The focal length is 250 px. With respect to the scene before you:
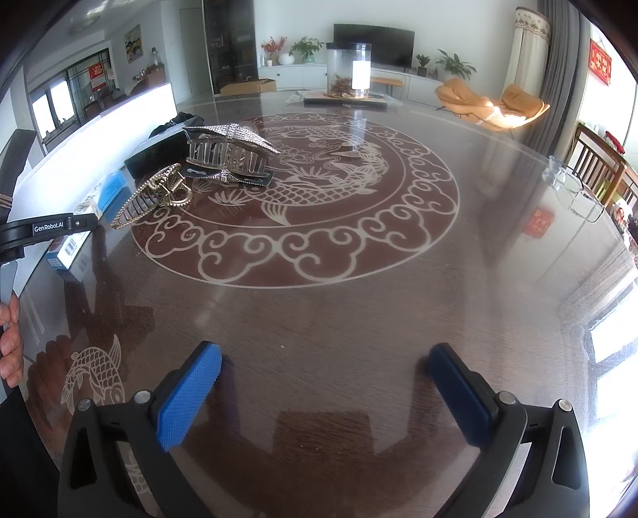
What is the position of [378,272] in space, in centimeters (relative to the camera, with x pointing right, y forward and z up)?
(3.3, 14.5, 0.1)

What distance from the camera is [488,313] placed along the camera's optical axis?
127 millimetres

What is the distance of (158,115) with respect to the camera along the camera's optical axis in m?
0.295

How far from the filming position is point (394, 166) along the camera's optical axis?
22.7cm

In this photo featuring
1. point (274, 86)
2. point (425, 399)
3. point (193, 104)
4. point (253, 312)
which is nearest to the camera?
point (425, 399)

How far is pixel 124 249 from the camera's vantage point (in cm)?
16.1

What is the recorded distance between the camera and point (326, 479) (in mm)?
78

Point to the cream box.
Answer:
(73, 243)

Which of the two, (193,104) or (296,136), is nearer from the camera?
(296,136)

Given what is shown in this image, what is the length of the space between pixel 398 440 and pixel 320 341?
0.063 metres

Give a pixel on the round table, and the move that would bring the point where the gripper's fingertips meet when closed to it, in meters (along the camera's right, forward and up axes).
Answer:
[358,310], offset (0.018, 0.001, 0.016)

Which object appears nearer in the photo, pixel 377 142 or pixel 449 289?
pixel 449 289

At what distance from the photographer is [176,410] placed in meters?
0.063

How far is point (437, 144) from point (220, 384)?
0.357m

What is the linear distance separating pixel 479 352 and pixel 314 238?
4.94 inches

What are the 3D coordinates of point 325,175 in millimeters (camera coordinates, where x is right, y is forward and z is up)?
(3, 212, 90)

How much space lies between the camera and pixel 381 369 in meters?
0.110

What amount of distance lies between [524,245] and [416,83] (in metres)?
2.736

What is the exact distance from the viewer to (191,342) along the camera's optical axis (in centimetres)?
11.7

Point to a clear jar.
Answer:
[349,69]
